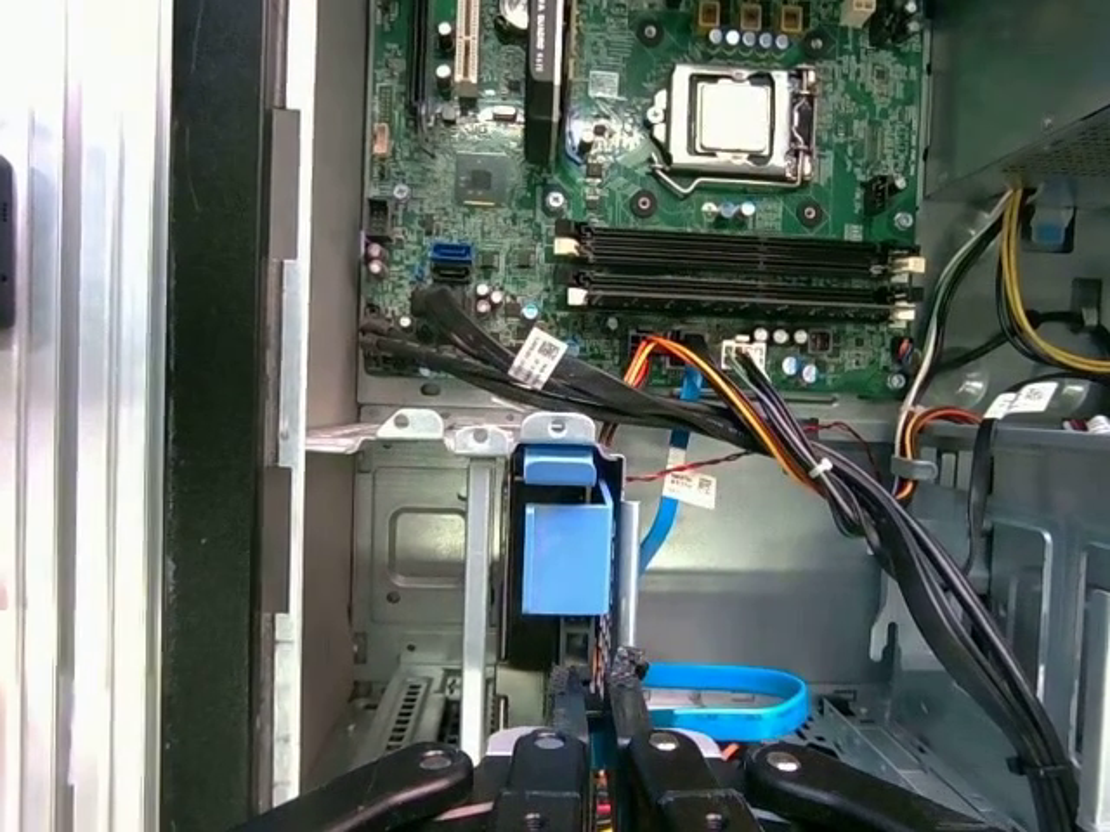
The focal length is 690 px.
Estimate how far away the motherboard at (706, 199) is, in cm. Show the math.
Physical size ≈ 24.2 cm
Edges: (366, 199), (916, 199)
Size in the image = 916 − 366 = 550 px
Depth = focal length × physical size / size in the image = 690 × 24.2 / 550 = 30.4 cm
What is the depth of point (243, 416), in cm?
14.0
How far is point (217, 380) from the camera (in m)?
0.139
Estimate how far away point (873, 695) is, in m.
0.326
